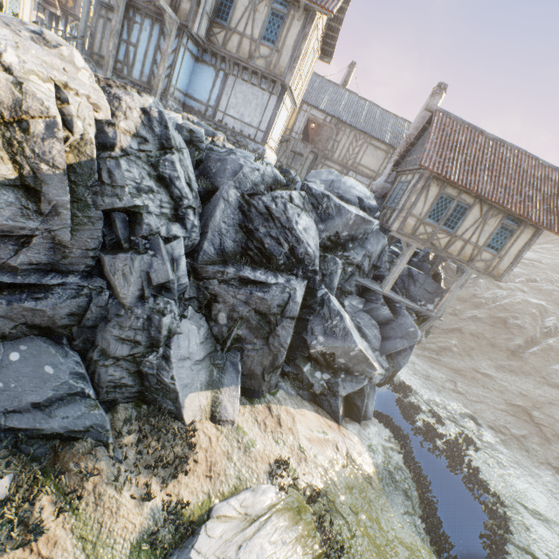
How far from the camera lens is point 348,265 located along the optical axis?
46.8 ft

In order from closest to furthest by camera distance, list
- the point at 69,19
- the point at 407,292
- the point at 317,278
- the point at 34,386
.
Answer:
the point at 34,386 → the point at 317,278 → the point at 407,292 → the point at 69,19

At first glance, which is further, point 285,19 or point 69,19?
point 69,19

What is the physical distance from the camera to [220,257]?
945cm

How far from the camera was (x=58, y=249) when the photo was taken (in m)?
6.45

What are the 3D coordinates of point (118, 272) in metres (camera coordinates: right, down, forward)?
(-3.97, -0.18, 6.88)

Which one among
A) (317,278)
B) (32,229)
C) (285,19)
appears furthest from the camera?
(285,19)

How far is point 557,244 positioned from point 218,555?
4274 inches

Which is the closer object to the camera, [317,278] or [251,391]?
[251,391]

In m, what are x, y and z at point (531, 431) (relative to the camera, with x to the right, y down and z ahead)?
(17.58, 10.63, 19.50)

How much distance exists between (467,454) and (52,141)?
22869mm

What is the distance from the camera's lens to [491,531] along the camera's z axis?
12.3 metres

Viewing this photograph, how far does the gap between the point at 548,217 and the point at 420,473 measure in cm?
1364

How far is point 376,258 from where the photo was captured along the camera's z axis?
1568 centimetres

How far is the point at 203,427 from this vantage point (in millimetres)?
8383

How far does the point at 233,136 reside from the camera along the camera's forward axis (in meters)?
14.9

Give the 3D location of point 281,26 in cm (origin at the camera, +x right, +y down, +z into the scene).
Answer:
(10, -1168, 1291)

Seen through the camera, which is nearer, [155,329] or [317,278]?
[155,329]

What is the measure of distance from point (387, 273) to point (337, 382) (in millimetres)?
7466

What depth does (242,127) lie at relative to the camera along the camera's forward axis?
49.0 feet

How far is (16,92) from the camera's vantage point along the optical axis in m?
4.97

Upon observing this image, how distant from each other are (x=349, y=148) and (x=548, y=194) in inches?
558

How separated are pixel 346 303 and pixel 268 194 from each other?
7588 mm
